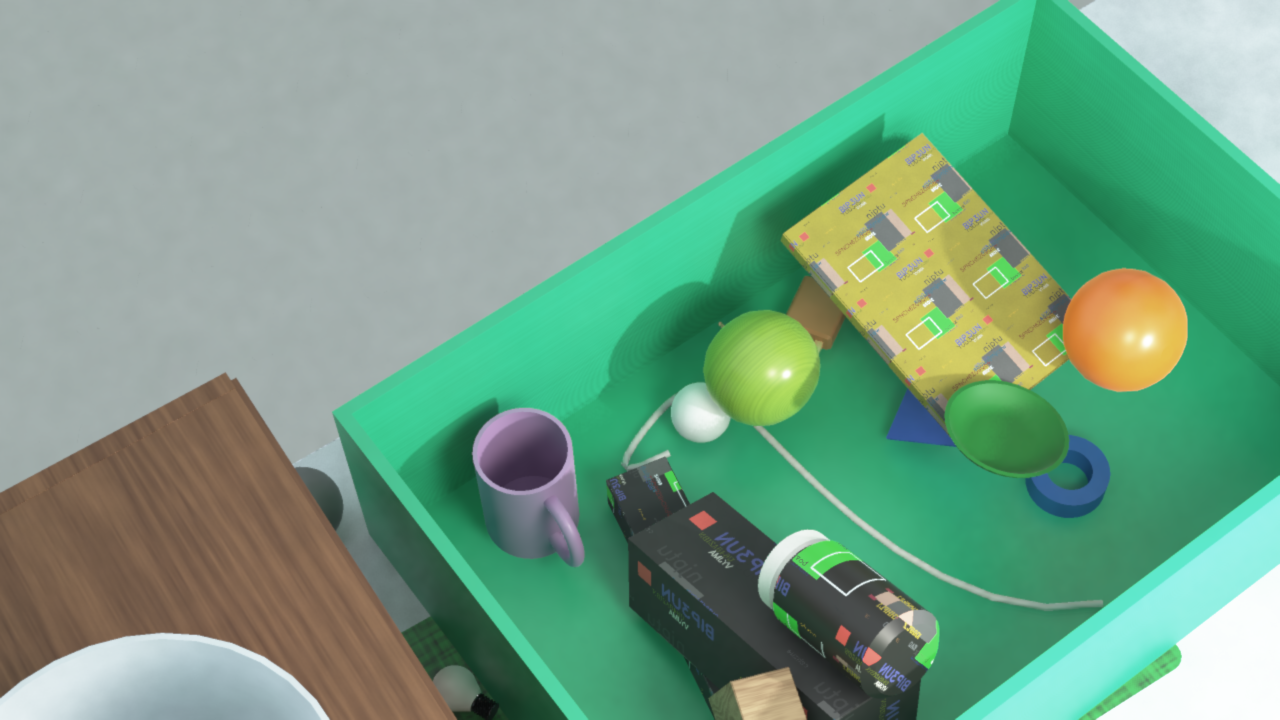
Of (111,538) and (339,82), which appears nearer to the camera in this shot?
(111,538)

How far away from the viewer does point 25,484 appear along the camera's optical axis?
3.719 feet

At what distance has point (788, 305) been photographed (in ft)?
4.906

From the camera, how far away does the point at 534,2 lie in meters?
2.812

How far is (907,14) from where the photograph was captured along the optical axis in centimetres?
278.4

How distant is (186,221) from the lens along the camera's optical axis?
2.625m

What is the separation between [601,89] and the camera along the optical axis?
2726 millimetres

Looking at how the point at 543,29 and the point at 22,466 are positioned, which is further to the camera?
the point at 543,29

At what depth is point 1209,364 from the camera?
146.0cm

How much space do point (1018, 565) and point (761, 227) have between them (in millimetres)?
297

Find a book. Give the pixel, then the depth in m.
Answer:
[933, 279], 1.361 m

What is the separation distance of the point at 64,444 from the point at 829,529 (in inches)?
53.00

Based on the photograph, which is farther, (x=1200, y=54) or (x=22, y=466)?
(x=22, y=466)

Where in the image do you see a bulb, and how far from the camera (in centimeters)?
(464,692), 131.3 centimeters

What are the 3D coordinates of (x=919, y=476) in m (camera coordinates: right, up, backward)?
(0.198, -0.082, -1.417)

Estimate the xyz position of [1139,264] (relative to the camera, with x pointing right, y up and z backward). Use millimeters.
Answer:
(376, 72, -1508)

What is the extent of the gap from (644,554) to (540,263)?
1306 millimetres

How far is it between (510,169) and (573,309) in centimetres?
133.9

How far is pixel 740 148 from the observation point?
2.667 metres
